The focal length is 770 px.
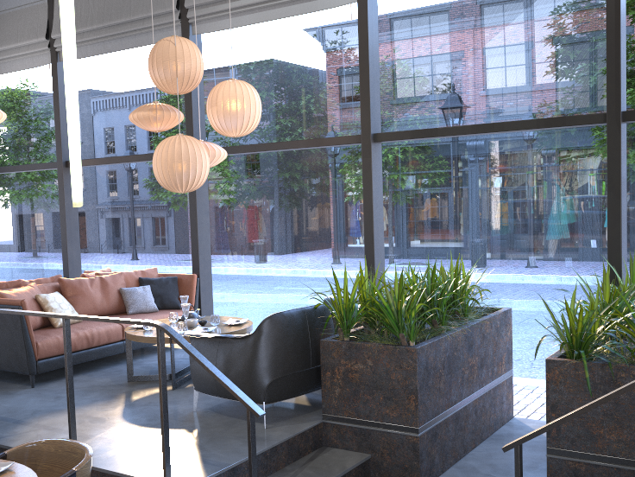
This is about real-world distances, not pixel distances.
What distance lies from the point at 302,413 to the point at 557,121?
2.98 metres

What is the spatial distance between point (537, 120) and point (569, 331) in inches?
88.0

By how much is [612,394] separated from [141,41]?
6.76m

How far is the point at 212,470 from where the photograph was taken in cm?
417

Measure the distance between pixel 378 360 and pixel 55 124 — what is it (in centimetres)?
586

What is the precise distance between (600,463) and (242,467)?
197 cm

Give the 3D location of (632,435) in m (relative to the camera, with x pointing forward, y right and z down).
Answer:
(4.07, 1.66, 1.04)

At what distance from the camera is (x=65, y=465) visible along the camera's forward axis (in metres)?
4.04

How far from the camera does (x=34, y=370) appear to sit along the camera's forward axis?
620 cm

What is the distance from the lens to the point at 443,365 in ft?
16.6

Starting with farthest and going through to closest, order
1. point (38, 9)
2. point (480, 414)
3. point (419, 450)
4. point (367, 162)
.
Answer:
1. point (38, 9)
2. point (367, 162)
3. point (480, 414)
4. point (419, 450)

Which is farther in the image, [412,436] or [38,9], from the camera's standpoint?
[38,9]

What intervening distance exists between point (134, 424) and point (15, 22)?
623 cm

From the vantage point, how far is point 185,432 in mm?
4888

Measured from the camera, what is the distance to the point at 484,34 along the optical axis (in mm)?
23798

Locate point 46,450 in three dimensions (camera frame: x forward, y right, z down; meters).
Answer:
(4.09, -1.48, 1.16)

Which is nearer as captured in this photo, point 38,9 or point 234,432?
point 234,432

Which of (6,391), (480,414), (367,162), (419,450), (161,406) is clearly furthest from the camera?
(367,162)

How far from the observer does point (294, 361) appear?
5.06 m

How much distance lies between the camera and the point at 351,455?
4898 millimetres

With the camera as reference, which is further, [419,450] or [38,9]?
[38,9]

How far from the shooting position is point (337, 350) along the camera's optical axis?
197 inches

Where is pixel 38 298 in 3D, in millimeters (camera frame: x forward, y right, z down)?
(6761, -2503, 538)
